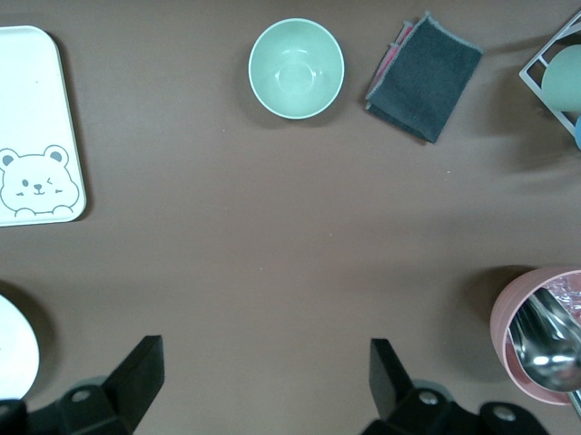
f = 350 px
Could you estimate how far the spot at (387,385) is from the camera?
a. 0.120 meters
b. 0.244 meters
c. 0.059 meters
a. 0.120 meters
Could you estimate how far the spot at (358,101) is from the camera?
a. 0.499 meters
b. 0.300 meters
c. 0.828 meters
a. 0.499 meters
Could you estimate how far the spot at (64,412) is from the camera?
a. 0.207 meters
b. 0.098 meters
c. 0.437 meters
b. 0.098 meters
